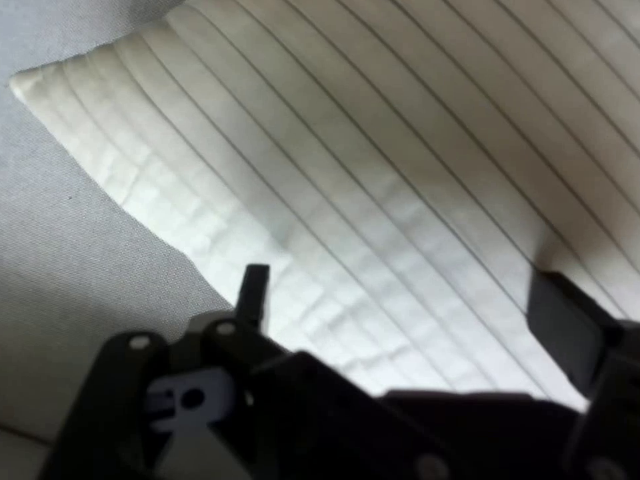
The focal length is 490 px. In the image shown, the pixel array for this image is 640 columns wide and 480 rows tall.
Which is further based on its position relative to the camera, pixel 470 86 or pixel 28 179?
pixel 28 179

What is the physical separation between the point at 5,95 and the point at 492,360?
334 millimetres

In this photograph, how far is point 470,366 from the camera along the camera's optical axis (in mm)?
169

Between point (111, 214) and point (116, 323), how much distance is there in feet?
0.231

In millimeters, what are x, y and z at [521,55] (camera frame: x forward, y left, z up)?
(165, -66, 61)

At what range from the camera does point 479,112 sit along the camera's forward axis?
16.3 cm

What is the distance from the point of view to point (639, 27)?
16.5cm

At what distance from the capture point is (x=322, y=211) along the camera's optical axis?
0.550 ft

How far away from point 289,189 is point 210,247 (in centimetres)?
3.9

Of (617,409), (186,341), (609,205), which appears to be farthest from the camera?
(609,205)

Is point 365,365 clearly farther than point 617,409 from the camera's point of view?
Yes

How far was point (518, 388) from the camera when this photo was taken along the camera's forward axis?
0.547 ft

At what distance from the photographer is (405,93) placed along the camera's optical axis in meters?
0.164

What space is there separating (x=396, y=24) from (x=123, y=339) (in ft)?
0.432

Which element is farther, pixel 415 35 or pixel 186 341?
pixel 415 35

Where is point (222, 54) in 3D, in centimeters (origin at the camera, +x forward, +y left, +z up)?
(17.1, 3.5, 6.6)

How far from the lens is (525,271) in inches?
6.42

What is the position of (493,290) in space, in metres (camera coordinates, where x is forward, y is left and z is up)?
(0.164, -0.057, -0.017)

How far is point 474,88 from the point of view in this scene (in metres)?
0.164

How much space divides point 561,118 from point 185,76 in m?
0.129

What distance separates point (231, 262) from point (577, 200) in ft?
0.390

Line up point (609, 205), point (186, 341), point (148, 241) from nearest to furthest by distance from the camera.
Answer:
1. point (186, 341)
2. point (609, 205)
3. point (148, 241)

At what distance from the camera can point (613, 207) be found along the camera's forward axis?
0.161 m
